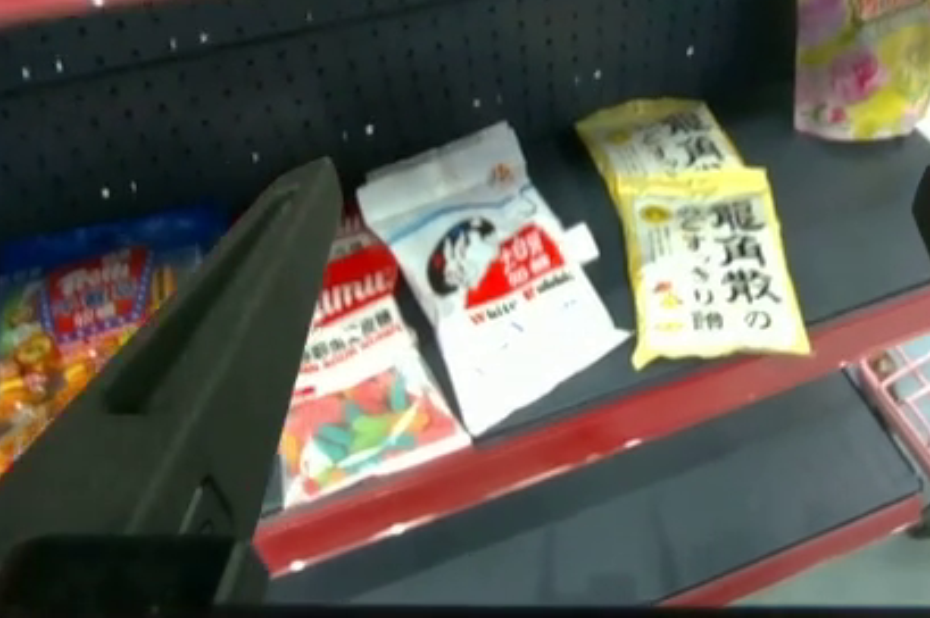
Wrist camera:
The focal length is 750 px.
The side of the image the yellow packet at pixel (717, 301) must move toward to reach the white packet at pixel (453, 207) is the left.
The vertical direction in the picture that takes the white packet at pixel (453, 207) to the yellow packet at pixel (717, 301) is down.
